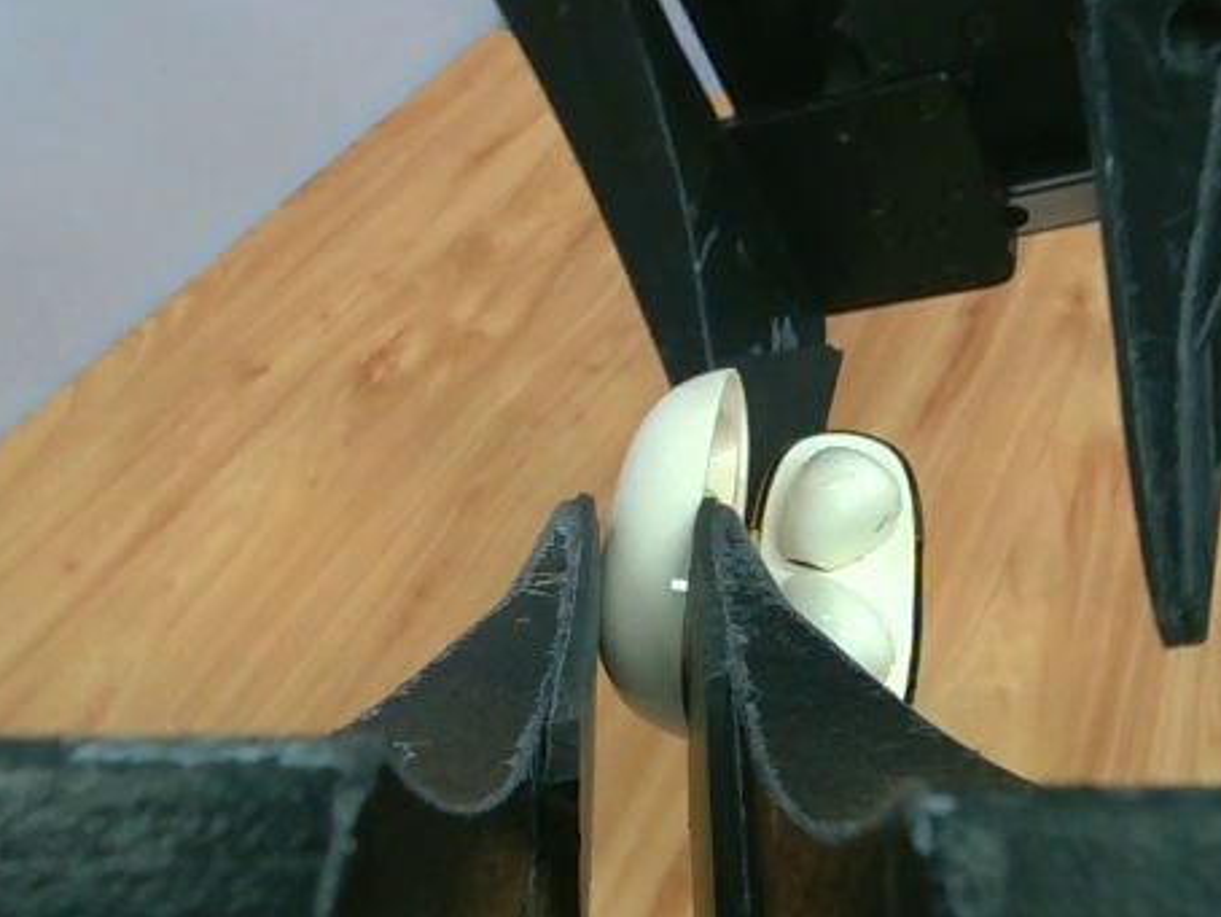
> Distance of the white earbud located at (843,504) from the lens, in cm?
That's 15 centimetres.
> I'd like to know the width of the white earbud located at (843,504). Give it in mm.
About 15 millimetres, judging by the image.
